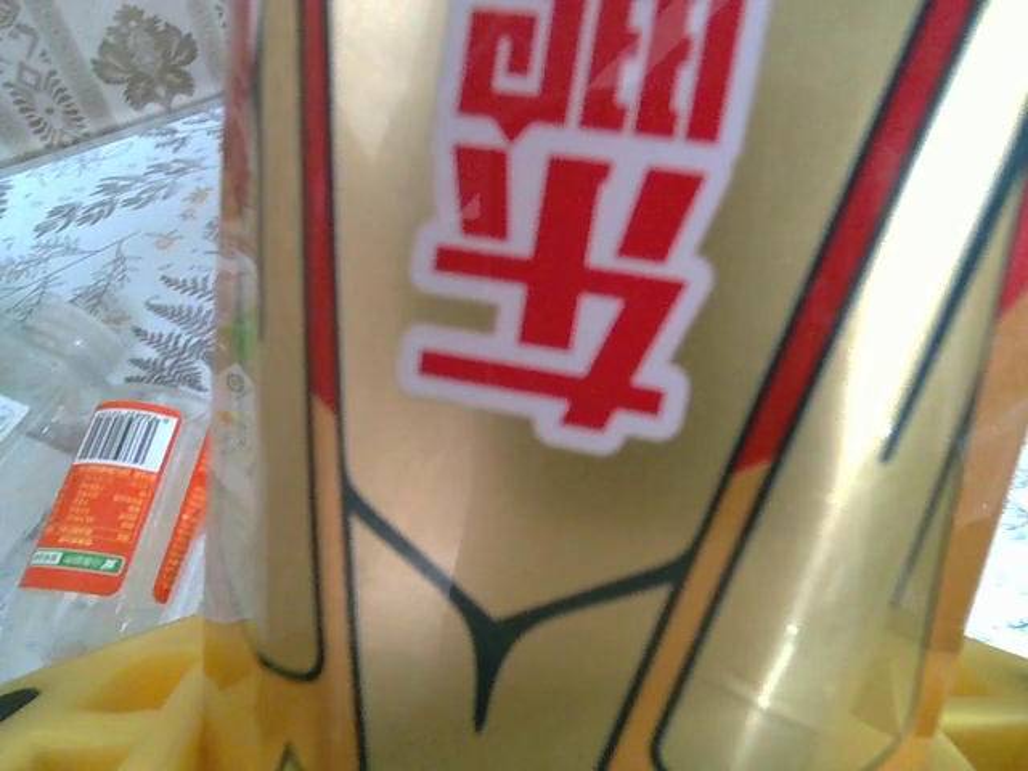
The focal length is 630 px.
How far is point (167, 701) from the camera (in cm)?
6.2
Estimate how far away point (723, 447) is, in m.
0.052
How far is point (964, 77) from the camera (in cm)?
4.5
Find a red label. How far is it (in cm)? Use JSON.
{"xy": [590, 127], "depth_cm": 4.8}
